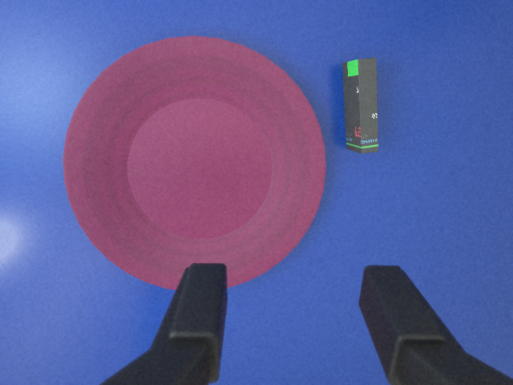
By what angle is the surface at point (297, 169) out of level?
Approximately 18 deg
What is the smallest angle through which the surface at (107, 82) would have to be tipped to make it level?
Approximately 18 deg
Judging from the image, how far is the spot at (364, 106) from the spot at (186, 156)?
Approximately 7.2 inches
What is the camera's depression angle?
Approximately 73 deg
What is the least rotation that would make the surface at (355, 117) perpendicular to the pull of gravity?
Approximately 90 deg
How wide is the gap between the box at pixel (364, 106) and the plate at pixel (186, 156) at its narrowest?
Approximately 1.2 inches
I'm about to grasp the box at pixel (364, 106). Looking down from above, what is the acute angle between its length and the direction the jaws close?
Approximately 83 deg
